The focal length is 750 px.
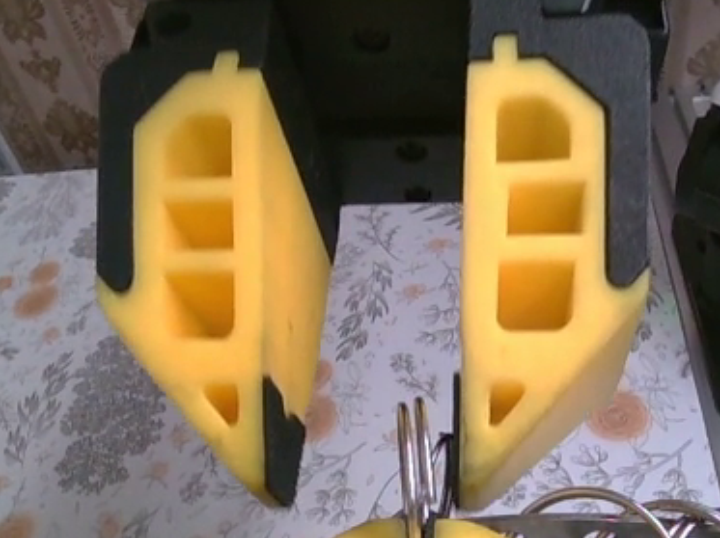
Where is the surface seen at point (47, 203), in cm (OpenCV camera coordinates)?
(-32.5, -6.8, 80.3)

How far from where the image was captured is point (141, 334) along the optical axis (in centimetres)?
10.9

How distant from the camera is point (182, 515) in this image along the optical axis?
0.47m

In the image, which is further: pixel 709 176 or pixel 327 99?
pixel 709 176

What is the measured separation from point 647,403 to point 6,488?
431 mm

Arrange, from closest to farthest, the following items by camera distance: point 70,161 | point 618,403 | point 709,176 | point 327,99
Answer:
point 327,99, point 709,176, point 618,403, point 70,161

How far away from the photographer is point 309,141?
0.477ft

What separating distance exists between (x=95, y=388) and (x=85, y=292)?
0.12m

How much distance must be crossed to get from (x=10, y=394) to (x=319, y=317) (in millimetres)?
524

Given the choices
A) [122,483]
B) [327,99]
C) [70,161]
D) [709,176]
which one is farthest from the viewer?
[70,161]

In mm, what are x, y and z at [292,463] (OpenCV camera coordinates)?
(-10, 30, 115)

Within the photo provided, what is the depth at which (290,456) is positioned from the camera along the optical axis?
0.12 metres

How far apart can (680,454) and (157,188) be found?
1.343ft

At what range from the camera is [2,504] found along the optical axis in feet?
1.67

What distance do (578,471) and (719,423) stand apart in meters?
0.09

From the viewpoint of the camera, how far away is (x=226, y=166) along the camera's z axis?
12.2 centimetres

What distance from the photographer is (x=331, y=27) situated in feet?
0.44

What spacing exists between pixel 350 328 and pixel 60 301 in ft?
0.89

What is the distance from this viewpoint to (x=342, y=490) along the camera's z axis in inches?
18.29

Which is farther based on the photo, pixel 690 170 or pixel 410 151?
pixel 690 170

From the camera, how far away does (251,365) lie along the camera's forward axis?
106 millimetres

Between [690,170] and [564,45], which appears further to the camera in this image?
[690,170]

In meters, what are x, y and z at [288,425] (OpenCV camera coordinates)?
(-0.011, 0.024, 0.115)
